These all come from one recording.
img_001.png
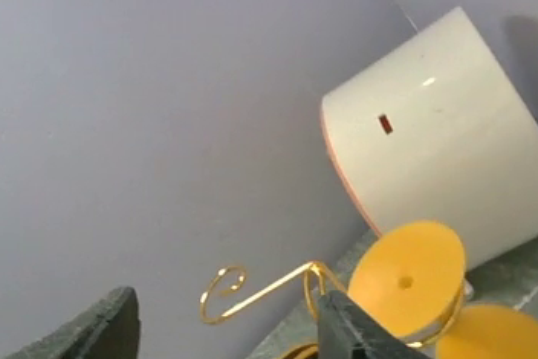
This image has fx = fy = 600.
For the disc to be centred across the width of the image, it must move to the left.
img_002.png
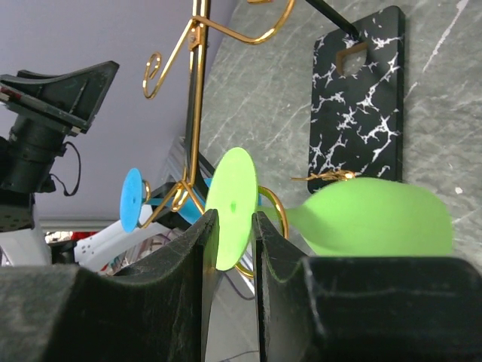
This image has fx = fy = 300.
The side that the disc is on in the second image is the left.
